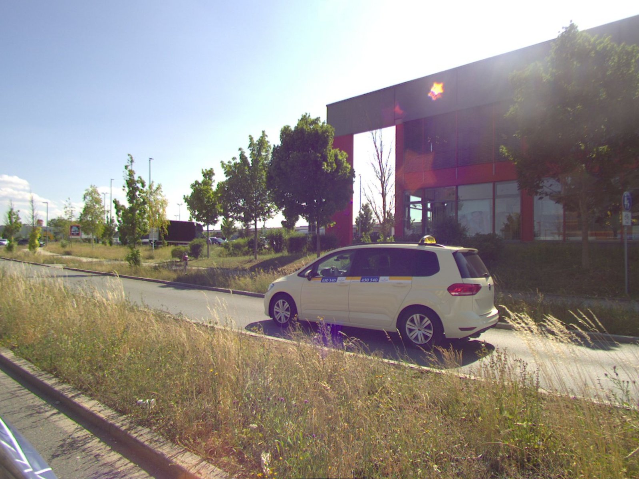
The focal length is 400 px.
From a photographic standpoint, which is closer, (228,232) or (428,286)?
(428,286)

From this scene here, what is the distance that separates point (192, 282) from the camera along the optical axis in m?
15.8

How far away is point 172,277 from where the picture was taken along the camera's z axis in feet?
55.8

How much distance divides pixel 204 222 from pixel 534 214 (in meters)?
21.2

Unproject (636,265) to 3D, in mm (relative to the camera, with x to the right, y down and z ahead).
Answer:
(11512, 914, 14294)

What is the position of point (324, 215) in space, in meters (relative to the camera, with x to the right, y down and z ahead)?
(0.27, -1.29, 21.79)

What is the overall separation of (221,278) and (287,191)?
7.41 m

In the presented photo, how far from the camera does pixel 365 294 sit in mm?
6535

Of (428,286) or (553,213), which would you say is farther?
(553,213)

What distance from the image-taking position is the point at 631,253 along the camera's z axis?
641 inches

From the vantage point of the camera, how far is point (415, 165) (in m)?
26.1

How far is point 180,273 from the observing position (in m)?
17.2

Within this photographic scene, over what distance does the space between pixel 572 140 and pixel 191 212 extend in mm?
23418

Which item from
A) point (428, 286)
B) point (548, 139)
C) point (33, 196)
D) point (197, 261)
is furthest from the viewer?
point (33, 196)

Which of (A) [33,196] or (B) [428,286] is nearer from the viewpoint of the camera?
(B) [428,286]

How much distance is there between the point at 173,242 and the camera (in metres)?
46.6

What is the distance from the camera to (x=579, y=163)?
1314 cm

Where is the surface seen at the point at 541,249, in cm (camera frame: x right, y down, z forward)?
(1038, 45, 1848)

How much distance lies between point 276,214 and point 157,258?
44.6 feet

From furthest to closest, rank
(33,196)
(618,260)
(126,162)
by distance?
(33,196), (126,162), (618,260)

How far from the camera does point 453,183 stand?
24.2 m

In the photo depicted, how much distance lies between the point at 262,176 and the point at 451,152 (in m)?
11.7

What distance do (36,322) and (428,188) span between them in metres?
22.9
